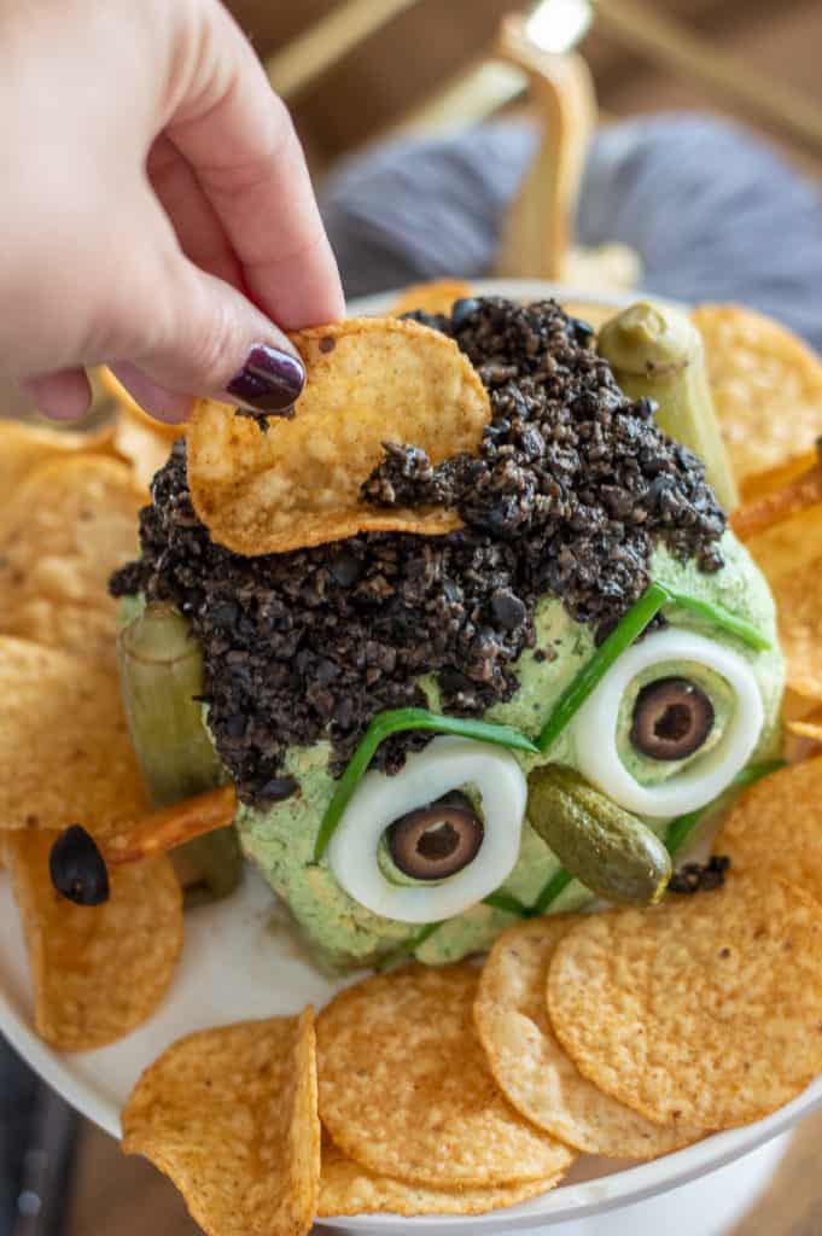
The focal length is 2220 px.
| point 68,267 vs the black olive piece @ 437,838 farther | the black olive piece @ 437,838 |
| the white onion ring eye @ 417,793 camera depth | 40.9cm |
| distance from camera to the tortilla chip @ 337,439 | 39.5cm |
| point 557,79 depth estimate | 56.0cm |
